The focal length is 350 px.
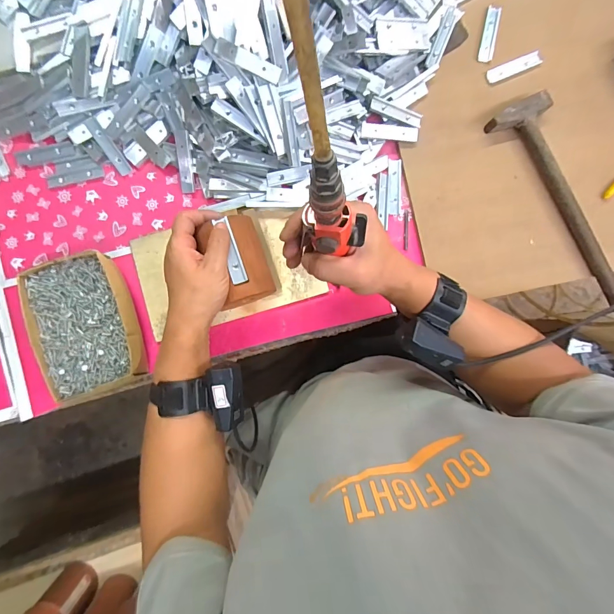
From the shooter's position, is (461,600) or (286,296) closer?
(461,600)

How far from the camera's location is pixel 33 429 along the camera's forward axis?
104.0cm

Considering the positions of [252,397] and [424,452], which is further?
[252,397]

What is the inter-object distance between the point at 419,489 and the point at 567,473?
0.096 meters

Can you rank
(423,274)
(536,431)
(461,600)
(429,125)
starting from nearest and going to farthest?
1. (461,600)
2. (536,431)
3. (423,274)
4. (429,125)

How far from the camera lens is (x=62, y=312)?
0.443 meters

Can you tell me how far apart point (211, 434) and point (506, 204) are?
490mm

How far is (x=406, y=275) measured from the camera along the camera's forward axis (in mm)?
364

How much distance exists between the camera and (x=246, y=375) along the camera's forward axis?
0.596 meters

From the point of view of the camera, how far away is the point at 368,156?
49.0cm

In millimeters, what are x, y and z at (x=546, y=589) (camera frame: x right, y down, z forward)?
(120, 143, 185)

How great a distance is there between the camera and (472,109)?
0.498m

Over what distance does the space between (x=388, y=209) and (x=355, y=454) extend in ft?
1.079

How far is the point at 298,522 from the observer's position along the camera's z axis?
0.888 ft

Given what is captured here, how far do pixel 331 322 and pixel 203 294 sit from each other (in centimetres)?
19.2

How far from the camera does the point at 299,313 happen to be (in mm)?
490

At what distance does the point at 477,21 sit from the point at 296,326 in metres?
0.494

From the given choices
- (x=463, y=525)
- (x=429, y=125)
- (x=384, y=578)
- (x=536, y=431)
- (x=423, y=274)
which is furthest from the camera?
(x=429, y=125)

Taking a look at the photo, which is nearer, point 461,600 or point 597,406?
point 461,600

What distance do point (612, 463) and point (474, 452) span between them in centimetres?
8.1

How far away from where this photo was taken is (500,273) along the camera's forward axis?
0.488 metres

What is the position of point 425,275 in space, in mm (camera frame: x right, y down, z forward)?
(123, -33, 374)

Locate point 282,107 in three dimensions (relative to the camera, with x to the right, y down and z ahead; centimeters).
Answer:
(-3.1, -24.2, 42.7)
